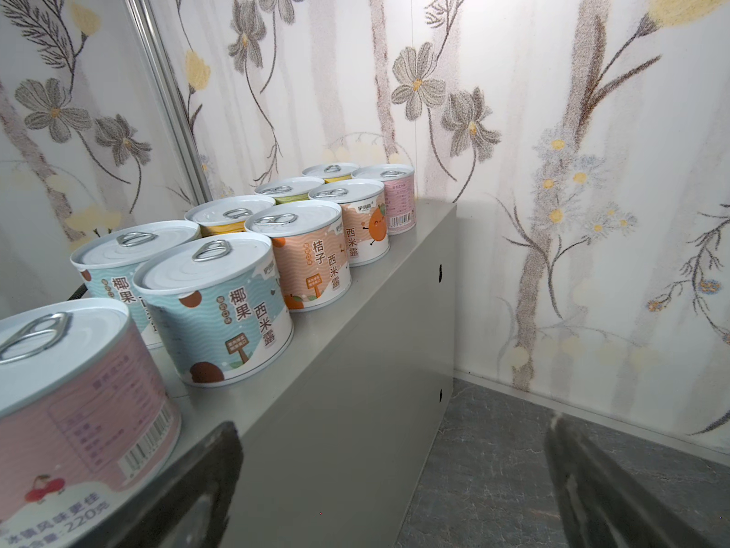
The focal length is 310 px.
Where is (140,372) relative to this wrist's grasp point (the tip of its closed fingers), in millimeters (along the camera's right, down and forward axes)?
(-104, -8, 49)

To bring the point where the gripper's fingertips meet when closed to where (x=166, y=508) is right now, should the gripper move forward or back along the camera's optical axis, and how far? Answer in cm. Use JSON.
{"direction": "back", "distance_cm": 1.9}

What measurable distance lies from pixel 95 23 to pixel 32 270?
0.46 m

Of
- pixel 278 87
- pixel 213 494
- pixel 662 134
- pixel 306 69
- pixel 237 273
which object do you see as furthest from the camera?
pixel 278 87

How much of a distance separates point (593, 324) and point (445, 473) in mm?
328

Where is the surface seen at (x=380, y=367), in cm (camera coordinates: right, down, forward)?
(1.7, 8.1, 28.8)

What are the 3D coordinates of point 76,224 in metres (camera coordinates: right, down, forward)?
(-0.577, -0.095, 0.680)

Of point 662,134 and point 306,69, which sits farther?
point 306,69

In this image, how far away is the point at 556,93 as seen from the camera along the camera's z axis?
0.39 meters

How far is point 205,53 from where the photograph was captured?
670mm

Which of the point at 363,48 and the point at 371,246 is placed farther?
the point at 363,48

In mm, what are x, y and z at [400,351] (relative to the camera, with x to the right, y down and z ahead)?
(40, 76, 326)

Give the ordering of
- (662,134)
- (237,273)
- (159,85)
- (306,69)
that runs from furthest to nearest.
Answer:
(159,85)
(306,69)
(662,134)
(237,273)

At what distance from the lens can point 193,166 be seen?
0.82m

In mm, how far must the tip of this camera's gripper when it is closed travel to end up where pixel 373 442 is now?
227

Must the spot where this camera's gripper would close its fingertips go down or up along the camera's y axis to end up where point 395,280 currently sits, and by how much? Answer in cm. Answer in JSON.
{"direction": "up", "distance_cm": 4.2}

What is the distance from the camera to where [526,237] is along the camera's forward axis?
48.8cm

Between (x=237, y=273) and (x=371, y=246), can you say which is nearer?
(x=237, y=273)

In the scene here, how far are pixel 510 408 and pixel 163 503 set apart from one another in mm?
590

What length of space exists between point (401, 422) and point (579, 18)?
0.50 meters

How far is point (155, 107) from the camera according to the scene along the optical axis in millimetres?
750

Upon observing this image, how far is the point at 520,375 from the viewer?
59.2cm

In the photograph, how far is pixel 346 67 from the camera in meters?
0.53

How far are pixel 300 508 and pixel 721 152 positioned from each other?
0.56 m

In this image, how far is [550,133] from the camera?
0.41 metres

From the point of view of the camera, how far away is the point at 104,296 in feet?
0.70

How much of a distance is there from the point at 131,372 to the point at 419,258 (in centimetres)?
25.5
